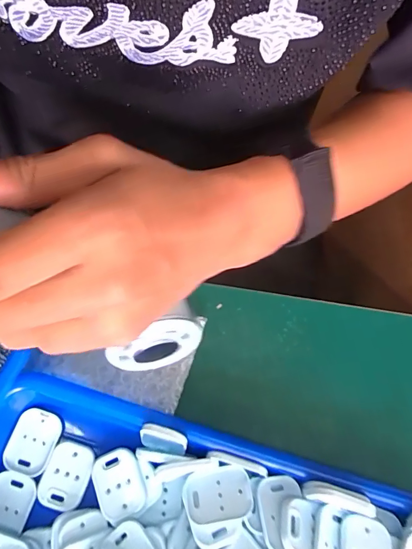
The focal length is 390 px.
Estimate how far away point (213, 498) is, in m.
0.23
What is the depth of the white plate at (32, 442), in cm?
25.9
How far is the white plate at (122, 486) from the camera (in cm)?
24.9
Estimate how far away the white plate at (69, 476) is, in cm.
25.2
